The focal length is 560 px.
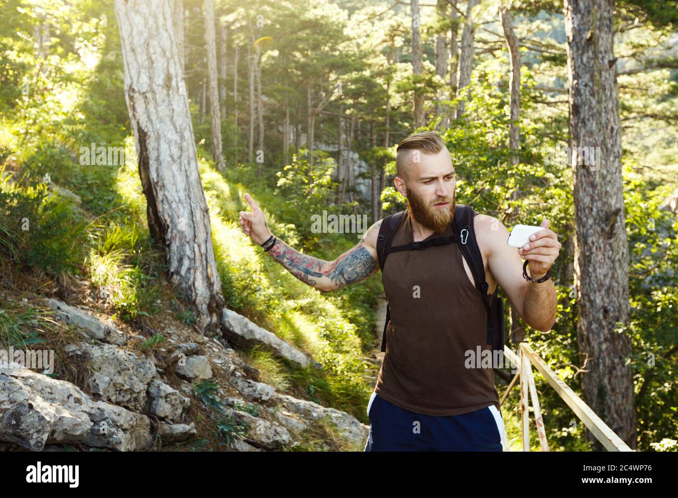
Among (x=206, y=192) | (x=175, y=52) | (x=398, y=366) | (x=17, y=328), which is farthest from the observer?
(x=206, y=192)

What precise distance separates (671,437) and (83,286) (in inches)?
388

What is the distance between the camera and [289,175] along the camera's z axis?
20.9 meters

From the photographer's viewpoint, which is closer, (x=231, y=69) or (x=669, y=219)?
(x=669, y=219)

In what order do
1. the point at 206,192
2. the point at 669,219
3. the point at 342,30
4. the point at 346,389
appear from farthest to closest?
the point at 342,30 → the point at 206,192 → the point at 669,219 → the point at 346,389

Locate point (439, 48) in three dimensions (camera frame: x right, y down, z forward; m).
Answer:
(4.63, -9.23, 25.94)

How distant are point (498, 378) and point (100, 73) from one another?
1375 cm

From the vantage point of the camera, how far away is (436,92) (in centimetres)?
2334

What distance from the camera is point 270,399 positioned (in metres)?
6.34

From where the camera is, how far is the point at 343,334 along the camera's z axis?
11.6m

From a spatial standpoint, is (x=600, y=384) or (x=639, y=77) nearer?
(x=600, y=384)

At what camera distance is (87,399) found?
4098 mm

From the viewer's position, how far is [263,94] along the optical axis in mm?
38438

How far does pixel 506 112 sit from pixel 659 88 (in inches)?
312

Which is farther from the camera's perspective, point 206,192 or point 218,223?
point 206,192

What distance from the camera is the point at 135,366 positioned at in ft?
15.9

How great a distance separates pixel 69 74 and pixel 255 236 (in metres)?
12.1

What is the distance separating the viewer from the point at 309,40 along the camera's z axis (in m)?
30.0

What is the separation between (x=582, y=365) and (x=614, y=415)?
982 millimetres

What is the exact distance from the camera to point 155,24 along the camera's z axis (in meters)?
6.96

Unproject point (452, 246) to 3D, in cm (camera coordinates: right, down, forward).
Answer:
(57, -1, 280)

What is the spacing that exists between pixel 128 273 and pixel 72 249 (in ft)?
2.09

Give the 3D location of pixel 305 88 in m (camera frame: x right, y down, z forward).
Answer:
(-2.16, -10.47, 36.88)
